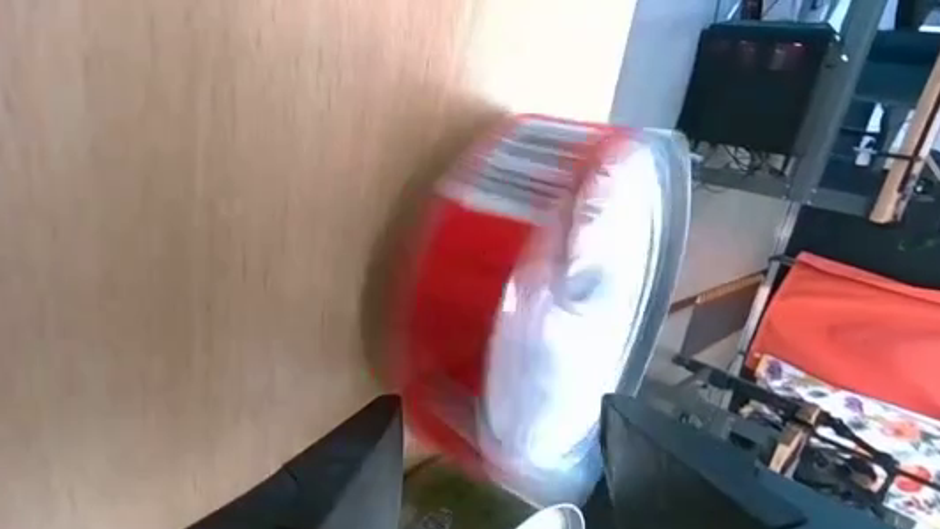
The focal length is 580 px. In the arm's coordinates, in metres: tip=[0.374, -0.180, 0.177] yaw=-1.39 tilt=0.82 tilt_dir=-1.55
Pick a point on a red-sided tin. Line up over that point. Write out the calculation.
Red-sided tin: pixel (481, 303)
Spot straight below the gripper: (488, 403)
Offset right in the picture ≈ 0.001 m
Offset up in the picture ≈ 0.021 m
Picture right, in the arm's axes = (cos(yaw), sin(yaw)) = (cos(-1.39), sin(-1.39)) = (0.180, -0.984)
Picture up, in the arm's axes = (-sin(yaw), cos(yaw)) = (0.984, 0.180)
Move = offset right × picture right + offset up × picture up = 0.001 × (0.180, -0.984) + 0.021 × (0.984, 0.180) = (0.021, 0.003) m
Target = tip + move = (0.374, -0.180) + (0.021, 0.003) = (0.395, -0.177) m
Distance to move = √(0.021² + 0.003²) = 0.021 m
Lined up before the move (within 0.02 m)? 0.021 ≥ 0.02, so no
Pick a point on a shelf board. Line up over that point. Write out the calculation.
Shelf board: pixel (145, 211)
Spot straight below the gripper: (488, 403)
Offset right in the picture ≈ -0.042 m
Offset up in the picture ≈ 0.041 m
Picture right, in the arm's axes = (cos(yaw), sin(yaw)) = (cos(-1.39), sin(-1.39)) = (0.180, -0.984)
Picture up, in the arm's axes = (-sin(yaw), cos(yaw)) = (0.984, 0.180)
Move = offset right × picture right + offset up × picture up = -0.042 × (0.180, -0.984) + 0.041 × (0.984, 0.180) = (0.033, 0.049) m
Target = tip + move = (0.374, -0.180) + (0.033, 0.049) = (0.407, -0.131) m
Distance to move = √(0.033² + 0.049²) = 0.059 m
Lined up before the move (within 0.02 m)? 0.059 ≥ 0.02, so no
